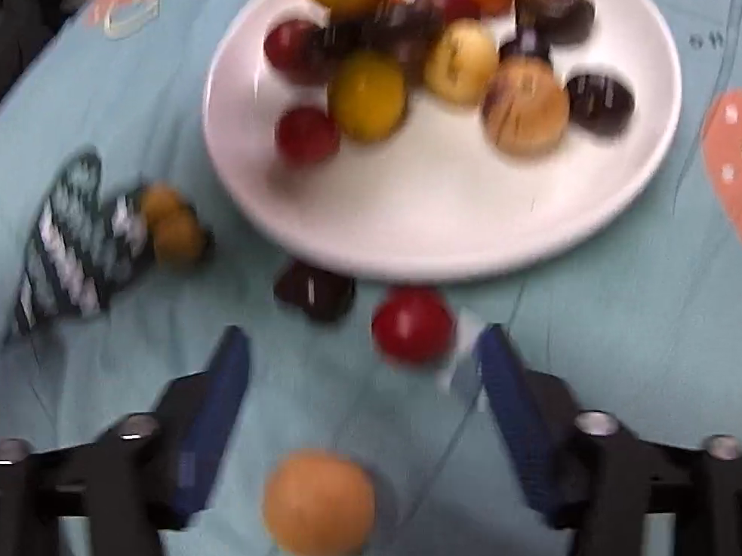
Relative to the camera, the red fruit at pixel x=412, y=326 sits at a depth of 16.7 centimeters.
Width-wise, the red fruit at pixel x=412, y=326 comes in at 3.3 centimeters.
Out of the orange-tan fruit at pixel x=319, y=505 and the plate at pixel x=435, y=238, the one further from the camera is the plate.
